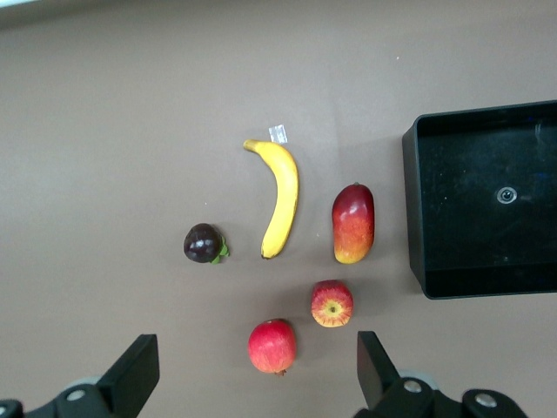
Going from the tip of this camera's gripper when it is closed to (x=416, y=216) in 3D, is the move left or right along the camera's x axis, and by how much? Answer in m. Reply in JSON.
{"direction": "right", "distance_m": 0.194}

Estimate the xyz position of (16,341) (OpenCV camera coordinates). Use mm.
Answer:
(-493, 240, 623)

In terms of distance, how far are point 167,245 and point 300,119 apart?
304 mm

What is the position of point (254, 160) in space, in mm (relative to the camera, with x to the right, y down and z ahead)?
(-43, -84, 544)

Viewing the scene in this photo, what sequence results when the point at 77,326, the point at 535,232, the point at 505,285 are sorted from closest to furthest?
1. the point at 505,285
2. the point at 535,232
3. the point at 77,326

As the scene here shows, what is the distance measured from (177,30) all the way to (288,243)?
1.261 feet

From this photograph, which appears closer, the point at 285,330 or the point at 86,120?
the point at 285,330

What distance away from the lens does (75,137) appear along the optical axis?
1.871 feet

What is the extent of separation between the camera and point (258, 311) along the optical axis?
0.569 metres

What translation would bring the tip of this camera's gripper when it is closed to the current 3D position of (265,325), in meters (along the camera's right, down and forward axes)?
(-0.014, 0.116, 0.369)

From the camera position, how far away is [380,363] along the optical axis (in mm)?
120

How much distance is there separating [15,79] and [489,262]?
0.838m

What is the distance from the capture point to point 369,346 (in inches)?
5.23

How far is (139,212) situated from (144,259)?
8.2 centimetres

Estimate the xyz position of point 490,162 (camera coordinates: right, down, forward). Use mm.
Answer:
(318, -77, 508)

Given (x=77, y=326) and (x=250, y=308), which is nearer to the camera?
(x=250, y=308)

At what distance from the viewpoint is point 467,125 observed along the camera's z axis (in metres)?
0.478

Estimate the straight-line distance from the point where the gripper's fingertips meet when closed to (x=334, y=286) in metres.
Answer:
0.362

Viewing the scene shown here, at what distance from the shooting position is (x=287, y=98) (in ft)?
1.738

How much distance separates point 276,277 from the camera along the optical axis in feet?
1.836

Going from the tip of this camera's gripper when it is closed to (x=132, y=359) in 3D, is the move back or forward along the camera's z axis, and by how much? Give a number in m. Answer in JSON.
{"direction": "back", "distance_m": 0.039}

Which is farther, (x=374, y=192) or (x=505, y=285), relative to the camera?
(x=374, y=192)

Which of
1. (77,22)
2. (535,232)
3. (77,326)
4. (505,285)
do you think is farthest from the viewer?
(77,326)

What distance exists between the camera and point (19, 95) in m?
0.573

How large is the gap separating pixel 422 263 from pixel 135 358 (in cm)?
40.3

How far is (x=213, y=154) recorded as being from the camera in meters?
0.550

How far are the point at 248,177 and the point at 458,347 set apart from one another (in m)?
0.438
